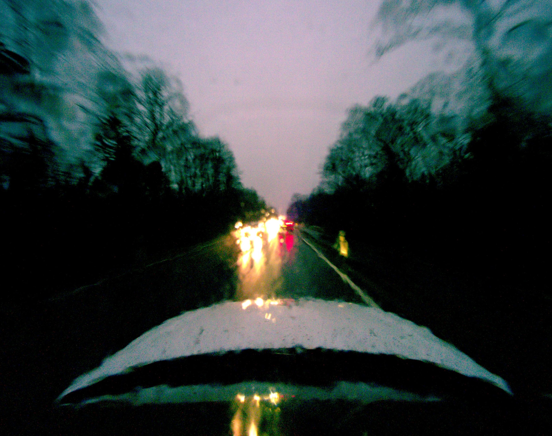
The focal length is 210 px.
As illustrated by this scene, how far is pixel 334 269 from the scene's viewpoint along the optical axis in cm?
666

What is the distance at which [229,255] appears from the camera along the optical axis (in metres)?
9.46

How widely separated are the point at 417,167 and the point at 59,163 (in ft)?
117

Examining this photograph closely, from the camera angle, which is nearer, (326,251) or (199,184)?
(326,251)

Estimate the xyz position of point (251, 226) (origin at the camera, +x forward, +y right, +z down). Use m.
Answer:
(23.03, -2.60, 0.90)

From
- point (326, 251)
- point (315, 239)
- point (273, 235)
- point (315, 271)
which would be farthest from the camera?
point (273, 235)

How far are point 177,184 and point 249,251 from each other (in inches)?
1190

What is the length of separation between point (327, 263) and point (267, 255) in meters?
2.67

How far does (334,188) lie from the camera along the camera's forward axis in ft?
108

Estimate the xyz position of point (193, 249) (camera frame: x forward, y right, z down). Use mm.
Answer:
(12223, -4717, 1811)

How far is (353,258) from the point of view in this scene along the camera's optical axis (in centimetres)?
884

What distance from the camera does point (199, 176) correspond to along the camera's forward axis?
107 feet

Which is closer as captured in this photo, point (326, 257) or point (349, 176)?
point (326, 257)

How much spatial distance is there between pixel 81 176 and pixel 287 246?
57.8 feet

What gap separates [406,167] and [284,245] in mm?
14931

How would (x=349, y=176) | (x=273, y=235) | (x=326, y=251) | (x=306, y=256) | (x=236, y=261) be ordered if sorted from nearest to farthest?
1. (x=236, y=261)
2. (x=306, y=256)
3. (x=326, y=251)
4. (x=273, y=235)
5. (x=349, y=176)

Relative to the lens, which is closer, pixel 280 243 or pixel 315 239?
pixel 315 239

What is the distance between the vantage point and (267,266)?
707 centimetres

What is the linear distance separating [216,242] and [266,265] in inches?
389

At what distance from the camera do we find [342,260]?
26.8ft

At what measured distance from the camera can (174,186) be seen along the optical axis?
28873 mm

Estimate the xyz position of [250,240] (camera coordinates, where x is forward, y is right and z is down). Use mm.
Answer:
(22956, -2719, 2412)

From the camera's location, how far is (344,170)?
70.6 feet
